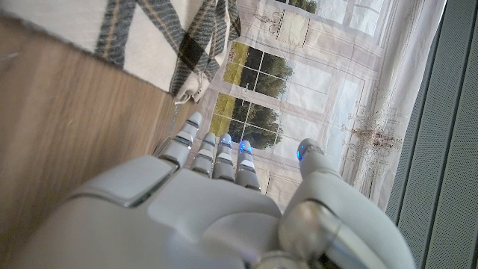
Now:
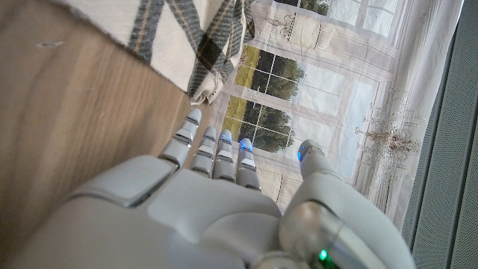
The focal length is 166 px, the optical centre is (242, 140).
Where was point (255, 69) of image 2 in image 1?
[243, 66]
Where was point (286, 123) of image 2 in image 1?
[274, 121]
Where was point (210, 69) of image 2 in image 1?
[193, 69]
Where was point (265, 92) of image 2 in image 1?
[254, 89]
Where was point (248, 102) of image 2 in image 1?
[236, 100]
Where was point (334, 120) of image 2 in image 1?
[321, 118]
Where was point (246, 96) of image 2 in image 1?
[234, 93]
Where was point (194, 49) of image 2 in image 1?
[175, 49]
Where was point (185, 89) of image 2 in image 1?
[167, 89]
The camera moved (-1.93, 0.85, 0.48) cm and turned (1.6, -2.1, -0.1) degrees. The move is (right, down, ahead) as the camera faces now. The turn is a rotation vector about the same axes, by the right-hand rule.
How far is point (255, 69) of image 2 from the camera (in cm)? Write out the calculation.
Same point in image 1: (243, 66)
Lens distortion: small, but non-square pixels can throw off triangulation
Depth ≈ 63.7 cm
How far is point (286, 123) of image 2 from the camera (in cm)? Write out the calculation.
Same point in image 1: (274, 121)
Lens distortion: small
Without the rotation = (274, 121) rotated by (-1.6, 2.1, 0.1) degrees = (280, 126)
Parallax in x = 280 - 286 = -6 px, too small to triangulate
Depth ≈ 63.7 cm
